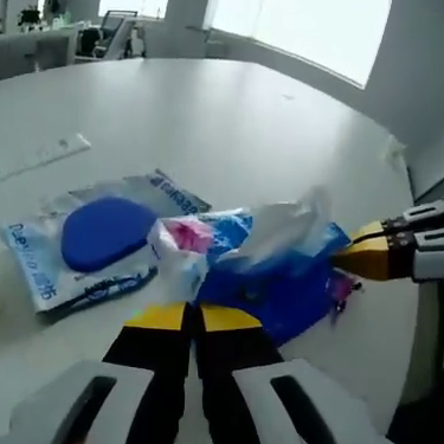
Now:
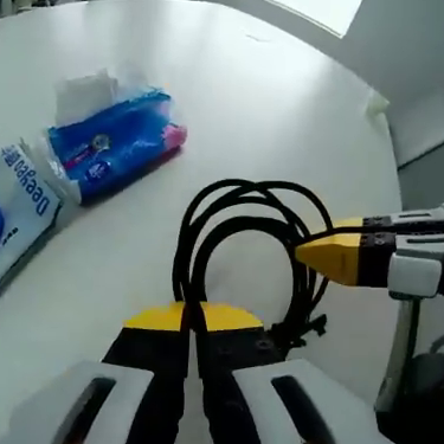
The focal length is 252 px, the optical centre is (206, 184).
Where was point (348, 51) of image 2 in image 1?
[369, 102]
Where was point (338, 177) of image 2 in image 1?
[369, 203]
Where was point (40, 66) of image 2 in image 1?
[139, 114]
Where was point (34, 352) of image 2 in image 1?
hidden
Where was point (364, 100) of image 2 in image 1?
[384, 145]
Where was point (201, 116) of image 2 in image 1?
[277, 163]
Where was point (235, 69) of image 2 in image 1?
[288, 128]
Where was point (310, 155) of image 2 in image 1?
[350, 190]
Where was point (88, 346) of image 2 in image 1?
hidden
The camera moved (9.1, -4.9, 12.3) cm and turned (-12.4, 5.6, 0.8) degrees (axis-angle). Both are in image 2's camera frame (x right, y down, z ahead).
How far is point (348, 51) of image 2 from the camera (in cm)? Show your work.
Same point in image 1: (369, 102)
Lens distortion: too large to triangulate
Estimated depth ≈ 149.1 cm
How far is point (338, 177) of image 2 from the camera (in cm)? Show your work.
Same point in image 1: (369, 203)
Lens distortion: too large to triangulate
Estimated depth ≈ 31.9 cm
